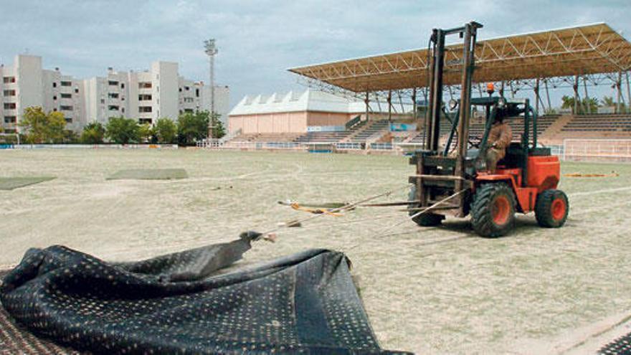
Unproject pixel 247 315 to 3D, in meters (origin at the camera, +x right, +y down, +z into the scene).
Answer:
(-0.50, 1.01, 3.83)

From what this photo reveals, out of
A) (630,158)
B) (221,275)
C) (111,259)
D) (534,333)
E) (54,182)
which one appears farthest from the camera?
(630,158)

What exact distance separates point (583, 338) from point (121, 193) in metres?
11.9

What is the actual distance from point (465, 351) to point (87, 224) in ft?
23.4

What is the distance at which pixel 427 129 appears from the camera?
27.8ft

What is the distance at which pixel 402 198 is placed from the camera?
42.0 ft

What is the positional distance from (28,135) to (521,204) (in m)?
85.9

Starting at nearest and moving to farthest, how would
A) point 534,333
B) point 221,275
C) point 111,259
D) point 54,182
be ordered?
point 534,333 < point 221,275 < point 111,259 < point 54,182

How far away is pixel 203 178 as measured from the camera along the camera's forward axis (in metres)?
18.5

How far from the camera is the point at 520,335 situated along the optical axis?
12.8 feet

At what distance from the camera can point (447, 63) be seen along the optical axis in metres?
7.97

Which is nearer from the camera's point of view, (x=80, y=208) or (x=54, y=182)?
(x=80, y=208)

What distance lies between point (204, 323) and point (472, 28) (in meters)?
5.86

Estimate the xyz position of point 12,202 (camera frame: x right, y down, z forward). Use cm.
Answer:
(-657, 54, 1136)

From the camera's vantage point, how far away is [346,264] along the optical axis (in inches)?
207

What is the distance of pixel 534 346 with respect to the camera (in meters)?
3.71

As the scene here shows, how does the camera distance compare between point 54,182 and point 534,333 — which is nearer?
point 534,333

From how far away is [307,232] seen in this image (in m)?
7.98

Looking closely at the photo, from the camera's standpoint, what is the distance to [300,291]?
4.37m

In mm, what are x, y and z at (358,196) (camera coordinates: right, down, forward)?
(1059, 481, 13008)

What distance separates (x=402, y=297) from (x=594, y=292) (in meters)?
1.88

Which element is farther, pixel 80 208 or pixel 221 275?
pixel 80 208

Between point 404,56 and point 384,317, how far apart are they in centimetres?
4378
